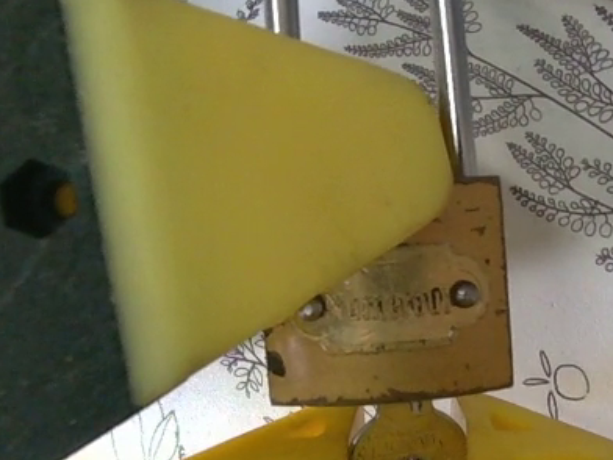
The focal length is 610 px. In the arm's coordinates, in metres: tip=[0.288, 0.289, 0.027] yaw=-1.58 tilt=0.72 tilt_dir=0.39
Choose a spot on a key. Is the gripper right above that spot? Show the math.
Key: pixel (397, 452)
Where the gripper would land: (406, 426)
Offset right in the picture ≈ 0.005 m
Offset up in the picture ≈ 0.000 m
Picture right, in the arm's axes = (cos(yaw), sin(yaw)) = (cos(-1.58), sin(-1.58)) = (-0.009, -1.000)
Picture up, in the arm's axes = (-sin(yaw), cos(yaw)) = (1.000, -0.009)
Move = offset right * picture right + offset up * picture up = 0.005 * (-0.009, -1.000) + 0.000 * (1.000, -0.009) = (0.000, -0.005) m
Goal = tip + move = (0.288, 0.289) + (0.000, -0.005) = (0.288, 0.284) m
Distance to move = sqrt(0.000^2 + (-0.005)^2) = 0.005 m
Lined up (within 0.02 m)? 0.005 < 0.02, so yes
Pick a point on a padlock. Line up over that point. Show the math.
Padlock: pixel (391, 312)
Where the gripper would land: (406, 426)
Offset right in the picture ≈ 0.007 m, after correcting for the viewing angle (in raw pixels, the point is left of the landing spot)
Offset up in the picture ≈ 0.017 m
Picture right, in the arm's axes = (cos(yaw), sin(yaw)) = (cos(-1.58), sin(-1.58)) = (-0.009, -1.000)
Picture up, in the arm's axes = (-sin(yaw), cos(yaw)) = (1.000, -0.009)
Move = offset right * picture right + offset up * picture up = 0.007 * (-0.009, -1.000) + 0.017 * (1.000, -0.009) = (0.017, -0.007) m
Goal = tip + move = (0.288, 0.289) + (0.017, -0.007) = (0.305, 0.282) m
Distance to move = sqrt(0.017^2 + (-0.007)^2) = 0.018 m
Already lined up (within 0.02 m)? 0.018 < 0.02, so yes
